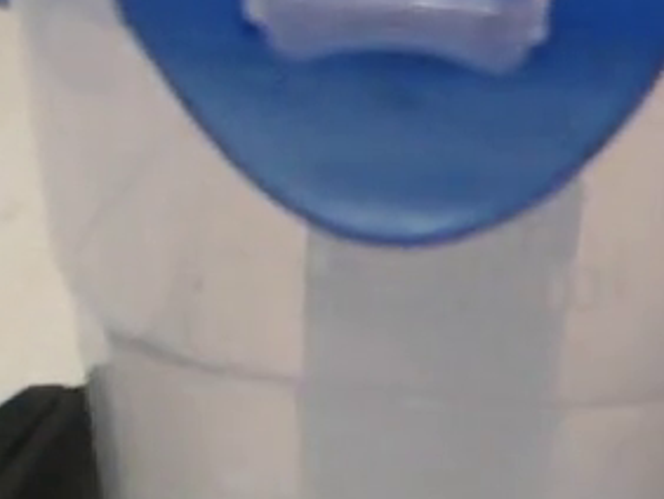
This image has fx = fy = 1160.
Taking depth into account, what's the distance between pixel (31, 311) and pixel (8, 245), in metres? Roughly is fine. It's about 0.04 metres.
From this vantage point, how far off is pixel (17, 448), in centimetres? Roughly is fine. 10 centimetres.
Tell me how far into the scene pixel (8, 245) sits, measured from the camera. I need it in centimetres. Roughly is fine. Depth: 35 centimetres.
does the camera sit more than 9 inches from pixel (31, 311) yep
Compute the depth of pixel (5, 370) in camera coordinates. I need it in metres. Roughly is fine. Approximately 0.30 metres.
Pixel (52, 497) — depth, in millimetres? Depth: 105 millimetres.
